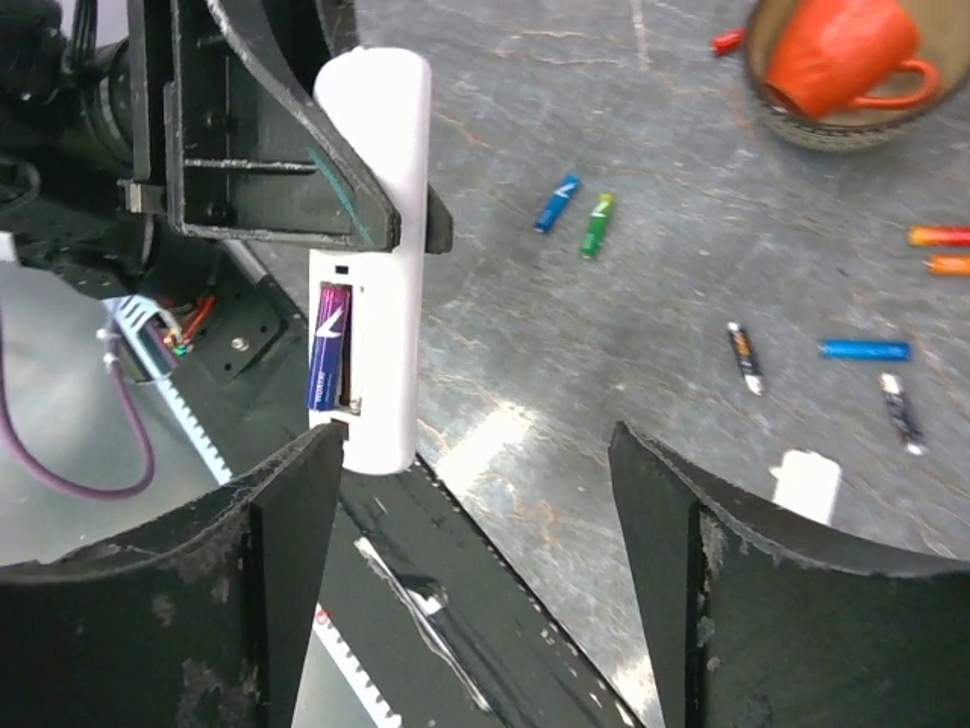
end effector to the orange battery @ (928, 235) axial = 6.8 in.
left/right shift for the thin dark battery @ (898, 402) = Right by 8.9 in.
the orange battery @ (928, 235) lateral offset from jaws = Right by 9.7 in.
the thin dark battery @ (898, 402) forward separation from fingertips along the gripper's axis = 3.9 in.
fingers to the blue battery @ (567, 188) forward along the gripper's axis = 10.1 in.
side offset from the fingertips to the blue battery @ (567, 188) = Right by 2.4 in.
